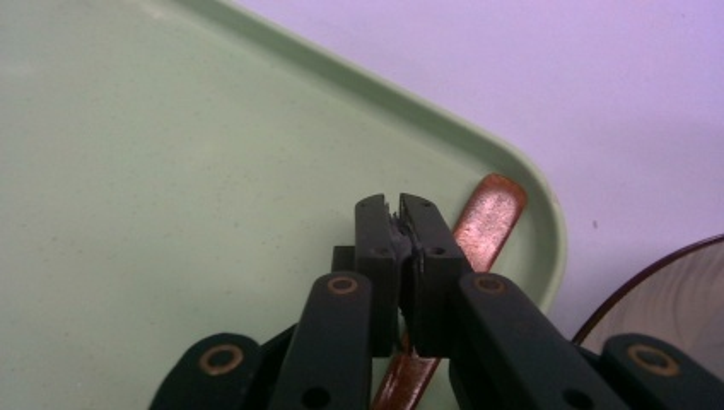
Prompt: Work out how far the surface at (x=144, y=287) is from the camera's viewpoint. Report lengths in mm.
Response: Roughly 119 mm.

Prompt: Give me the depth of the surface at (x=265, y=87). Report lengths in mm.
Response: Roughly 141 mm.

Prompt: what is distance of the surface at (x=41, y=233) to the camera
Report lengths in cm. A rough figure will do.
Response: Roughly 12 cm.

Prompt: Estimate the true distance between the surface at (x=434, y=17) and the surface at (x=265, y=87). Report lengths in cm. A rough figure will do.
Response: Roughly 8 cm.

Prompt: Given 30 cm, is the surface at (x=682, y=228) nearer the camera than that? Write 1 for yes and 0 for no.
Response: 1

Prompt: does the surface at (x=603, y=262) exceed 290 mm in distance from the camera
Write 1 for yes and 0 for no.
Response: 0

